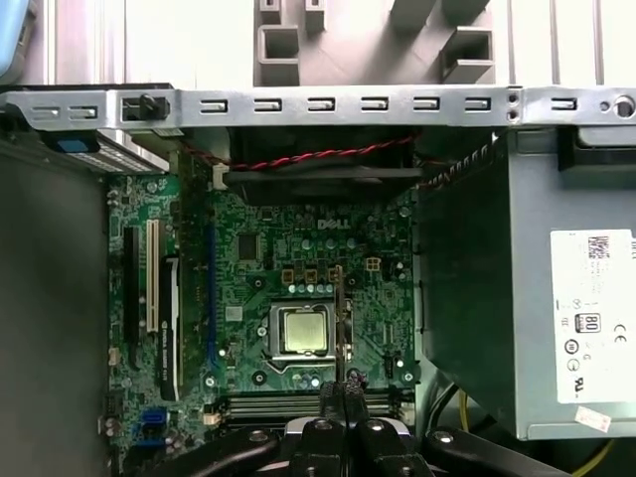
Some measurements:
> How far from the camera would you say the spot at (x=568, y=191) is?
Depth: 17.8 cm.
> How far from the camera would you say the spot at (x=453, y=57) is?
Depth: 32.0 cm.
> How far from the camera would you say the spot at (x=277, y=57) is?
Depth: 31.9 cm.
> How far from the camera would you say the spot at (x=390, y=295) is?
Depth: 31.9 cm.
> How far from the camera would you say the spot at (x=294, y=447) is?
Depth: 11.3 cm.
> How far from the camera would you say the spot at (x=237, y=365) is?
Depth: 31.4 cm.
